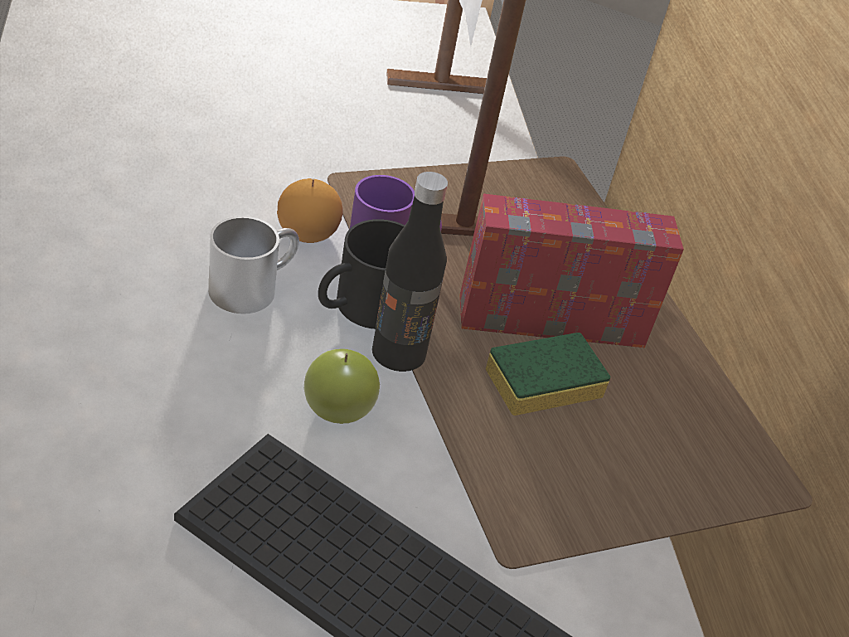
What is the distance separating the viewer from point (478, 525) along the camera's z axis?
3.528ft

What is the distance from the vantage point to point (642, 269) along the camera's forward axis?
1.22 meters

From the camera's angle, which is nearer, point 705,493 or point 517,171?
point 705,493

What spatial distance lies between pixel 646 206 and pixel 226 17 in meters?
0.80

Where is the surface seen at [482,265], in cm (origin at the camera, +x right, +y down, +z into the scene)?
(6.3, -5.8, 120.9)

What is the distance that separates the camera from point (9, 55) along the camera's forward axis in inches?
60.87

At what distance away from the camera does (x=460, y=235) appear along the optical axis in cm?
140.1

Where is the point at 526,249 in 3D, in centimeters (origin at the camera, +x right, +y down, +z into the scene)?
(10.9, -7.4, 119.5)

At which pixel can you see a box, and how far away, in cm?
(568, 270), 121.6 cm

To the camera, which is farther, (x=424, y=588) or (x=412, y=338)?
(x=412, y=338)

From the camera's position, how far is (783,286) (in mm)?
1531

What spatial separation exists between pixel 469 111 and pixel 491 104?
35.2 cm

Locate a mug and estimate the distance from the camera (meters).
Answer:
[242, 274], 1.202 meters

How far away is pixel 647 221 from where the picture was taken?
1224 millimetres

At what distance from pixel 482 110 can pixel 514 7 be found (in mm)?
134

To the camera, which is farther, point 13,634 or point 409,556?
point 409,556

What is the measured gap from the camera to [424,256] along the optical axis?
1109mm

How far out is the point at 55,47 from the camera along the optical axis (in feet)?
5.18

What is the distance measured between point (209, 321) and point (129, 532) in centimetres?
28.7
